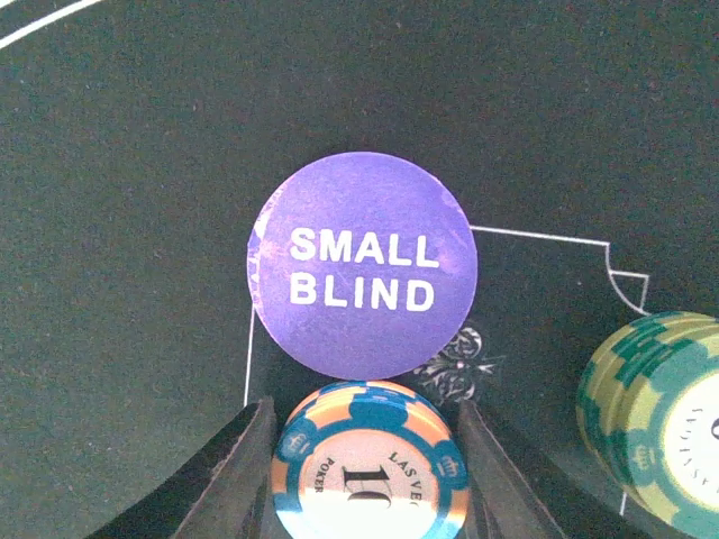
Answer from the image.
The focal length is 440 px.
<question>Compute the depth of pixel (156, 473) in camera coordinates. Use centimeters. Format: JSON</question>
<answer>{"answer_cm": 10.0}</answer>
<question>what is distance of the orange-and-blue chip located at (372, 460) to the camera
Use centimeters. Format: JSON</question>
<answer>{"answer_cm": 8.5}</answer>
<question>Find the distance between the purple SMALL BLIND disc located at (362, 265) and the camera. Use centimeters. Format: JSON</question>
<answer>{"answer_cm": 8.9}</answer>
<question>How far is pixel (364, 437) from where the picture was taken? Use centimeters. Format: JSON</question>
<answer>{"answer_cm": 8.4}</answer>
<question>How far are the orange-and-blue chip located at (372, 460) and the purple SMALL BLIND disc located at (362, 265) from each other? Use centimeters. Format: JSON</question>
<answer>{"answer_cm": 3.8}</answer>
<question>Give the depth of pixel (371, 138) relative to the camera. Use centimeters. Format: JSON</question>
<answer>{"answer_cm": 8.9}</answer>
